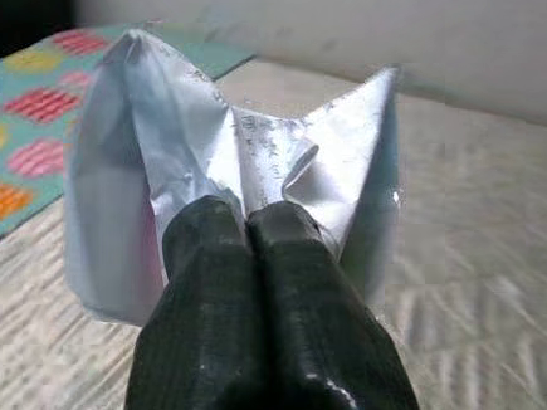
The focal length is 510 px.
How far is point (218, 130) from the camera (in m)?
0.12
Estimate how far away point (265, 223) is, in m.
0.10
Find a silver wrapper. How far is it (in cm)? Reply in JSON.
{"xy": [160, 141], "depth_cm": 12.2}
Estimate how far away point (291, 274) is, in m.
0.07
